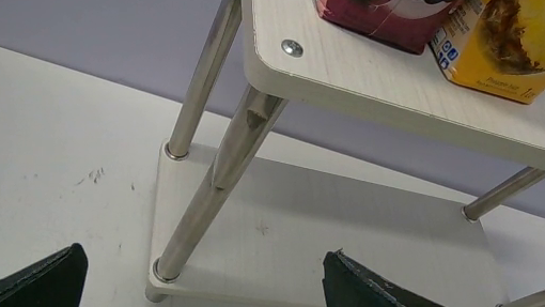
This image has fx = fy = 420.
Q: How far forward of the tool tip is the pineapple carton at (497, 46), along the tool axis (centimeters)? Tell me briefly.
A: Around 13.2 centimeters to go.
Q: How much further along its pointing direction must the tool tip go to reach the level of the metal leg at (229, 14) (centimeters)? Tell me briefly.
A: It's 27.7 centimeters.
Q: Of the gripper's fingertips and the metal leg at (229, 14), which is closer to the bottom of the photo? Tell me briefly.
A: The gripper's fingertips are closer to the bottom edge than the metal leg at (229, 14).
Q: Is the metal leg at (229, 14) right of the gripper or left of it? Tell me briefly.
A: Right, no doubt.
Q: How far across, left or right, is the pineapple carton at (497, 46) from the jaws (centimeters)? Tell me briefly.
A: Close to 15.5 centimeters right.
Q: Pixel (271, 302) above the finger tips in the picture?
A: No.
